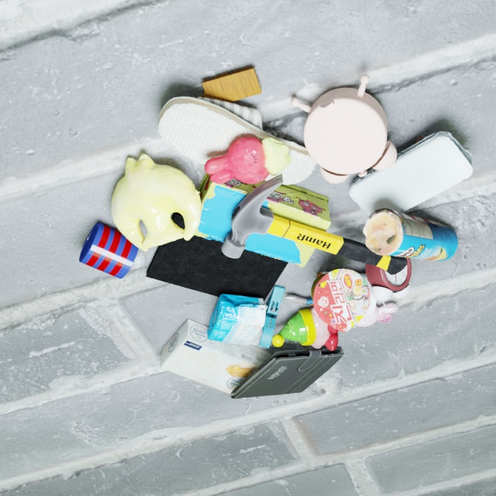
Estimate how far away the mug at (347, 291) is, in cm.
128.3
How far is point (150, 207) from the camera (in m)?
1.054
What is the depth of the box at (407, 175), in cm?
111.6
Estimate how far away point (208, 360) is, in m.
1.353
